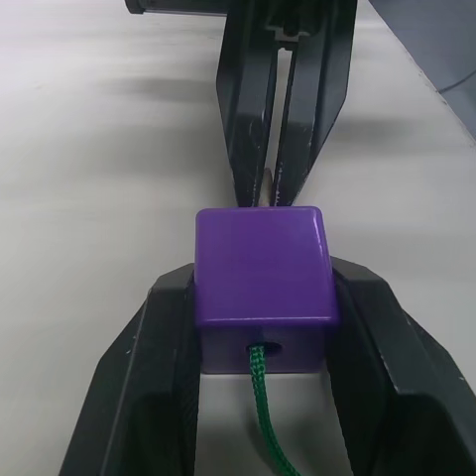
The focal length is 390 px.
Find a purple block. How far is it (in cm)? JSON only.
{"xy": [264, 280], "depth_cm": 7.9}
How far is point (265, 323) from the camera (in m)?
0.074
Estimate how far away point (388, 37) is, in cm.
19.9
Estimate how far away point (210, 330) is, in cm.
7.5
